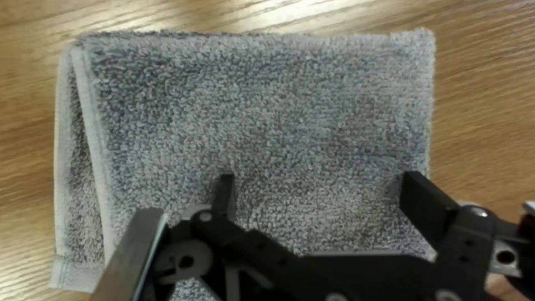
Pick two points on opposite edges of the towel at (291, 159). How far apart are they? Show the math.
Real size: about 18.8 cm
Edge pixels: (54, 161), (428, 159)
Size in pixels = sqrt((428 - 54)^2 + (161 - 159)^2) = 374 px
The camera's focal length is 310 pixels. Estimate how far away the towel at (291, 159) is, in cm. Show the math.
Depth = focal length * real size / size in pixels = 310 * 18.8 / 374 = 15.6 cm
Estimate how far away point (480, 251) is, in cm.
8.7
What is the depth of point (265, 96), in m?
0.149
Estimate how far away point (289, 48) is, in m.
0.147
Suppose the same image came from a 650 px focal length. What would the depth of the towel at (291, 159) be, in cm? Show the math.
Depth = focal length * real size / size in pixels = 650 * 18.8 / 374 = 32.7 cm
